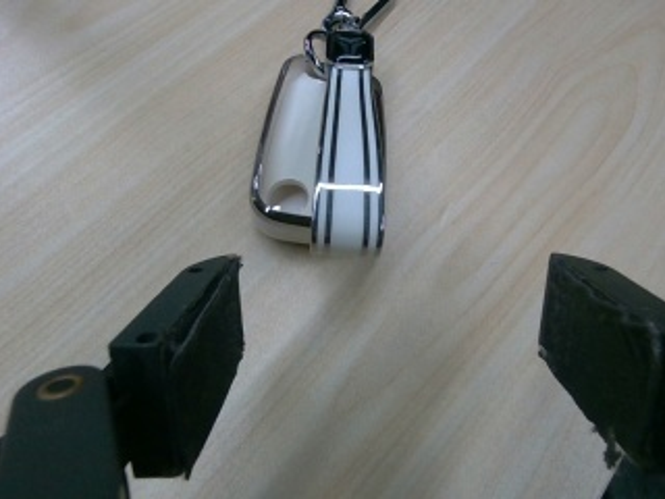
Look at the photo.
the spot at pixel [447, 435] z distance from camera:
116 millimeters.
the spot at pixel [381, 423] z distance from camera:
118 millimeters.
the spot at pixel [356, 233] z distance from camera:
112 millimeters.
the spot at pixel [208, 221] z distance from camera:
144 millimeters.
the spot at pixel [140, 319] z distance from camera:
72 millimeters.
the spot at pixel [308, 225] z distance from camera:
130 millimeters.
